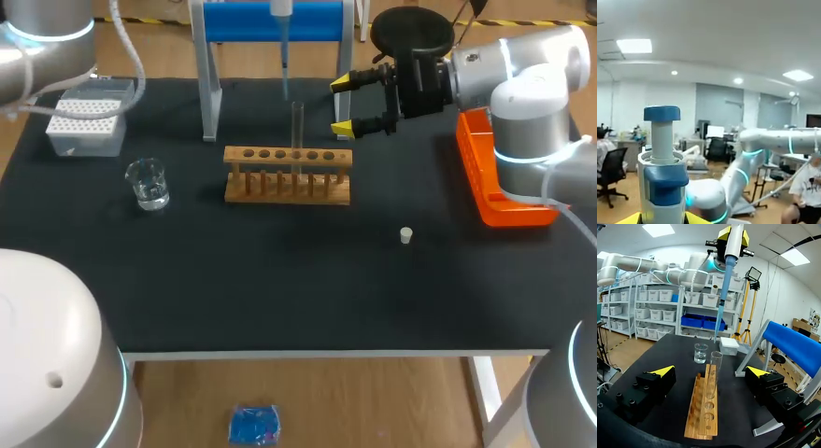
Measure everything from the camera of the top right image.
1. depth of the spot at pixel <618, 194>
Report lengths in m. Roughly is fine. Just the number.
2.15
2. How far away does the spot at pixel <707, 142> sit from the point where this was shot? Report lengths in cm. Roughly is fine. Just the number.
510
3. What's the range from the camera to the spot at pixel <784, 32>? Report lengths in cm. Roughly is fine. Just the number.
217
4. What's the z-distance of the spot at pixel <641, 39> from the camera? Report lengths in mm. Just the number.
2545
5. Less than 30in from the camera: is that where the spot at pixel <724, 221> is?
yes
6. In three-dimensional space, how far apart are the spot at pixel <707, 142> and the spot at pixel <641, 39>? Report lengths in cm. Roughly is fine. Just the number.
347
